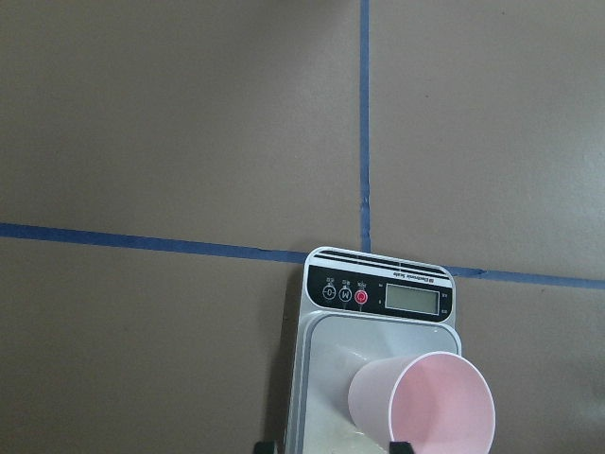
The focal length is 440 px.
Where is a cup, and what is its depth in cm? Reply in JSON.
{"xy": [429, 401], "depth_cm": 32.8}
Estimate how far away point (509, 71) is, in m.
0.515
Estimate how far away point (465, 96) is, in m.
0.485
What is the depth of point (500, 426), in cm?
41.7
